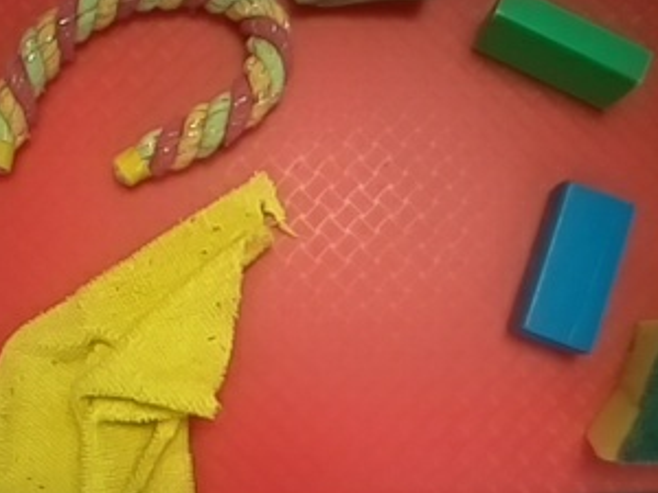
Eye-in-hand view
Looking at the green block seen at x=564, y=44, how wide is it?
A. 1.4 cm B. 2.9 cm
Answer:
B
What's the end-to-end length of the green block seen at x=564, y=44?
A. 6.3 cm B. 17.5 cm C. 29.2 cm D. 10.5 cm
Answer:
A
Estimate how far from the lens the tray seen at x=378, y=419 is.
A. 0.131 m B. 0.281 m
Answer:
B
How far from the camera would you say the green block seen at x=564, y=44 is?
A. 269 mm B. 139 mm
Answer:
A
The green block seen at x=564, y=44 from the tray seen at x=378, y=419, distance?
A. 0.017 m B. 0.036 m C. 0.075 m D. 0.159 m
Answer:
D
